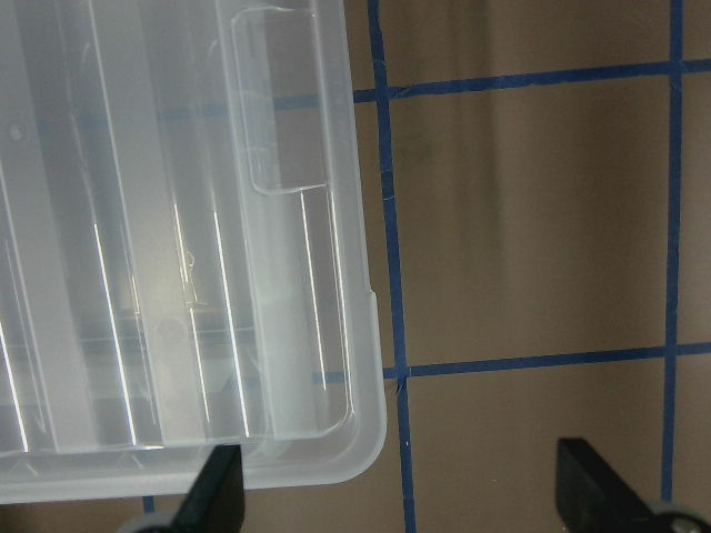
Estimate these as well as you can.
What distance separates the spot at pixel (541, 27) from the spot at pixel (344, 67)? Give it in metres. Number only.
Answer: 0.246
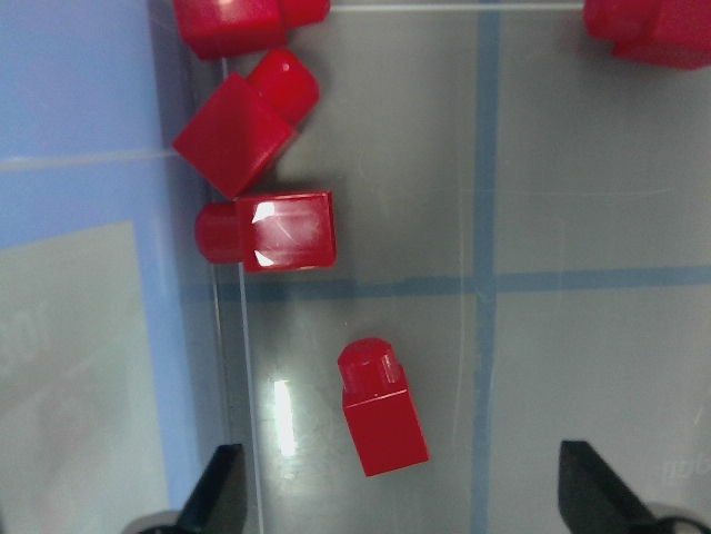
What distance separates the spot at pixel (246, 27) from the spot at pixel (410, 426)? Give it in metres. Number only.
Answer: 0.178
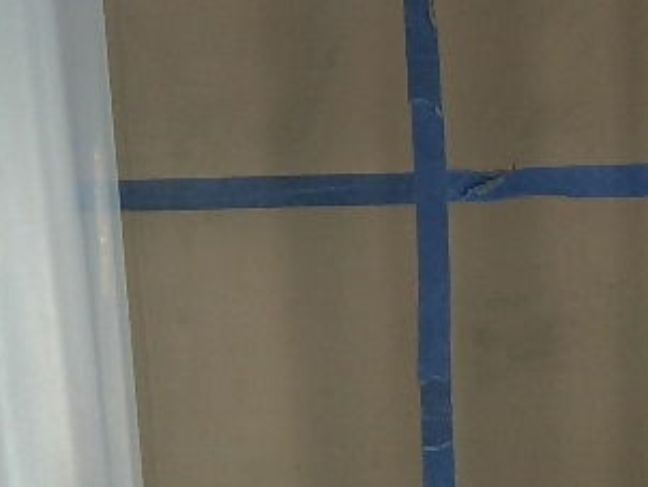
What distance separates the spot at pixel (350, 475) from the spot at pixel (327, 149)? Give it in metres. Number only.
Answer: 0.107
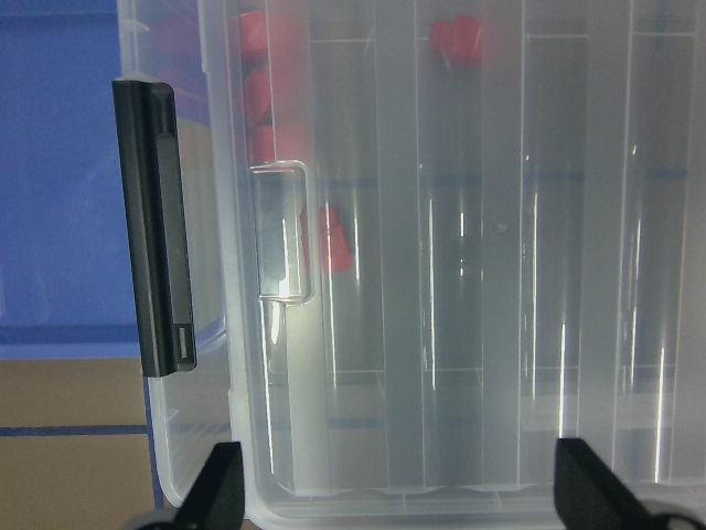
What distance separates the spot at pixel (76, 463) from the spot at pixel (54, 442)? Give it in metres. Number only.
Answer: 0.031
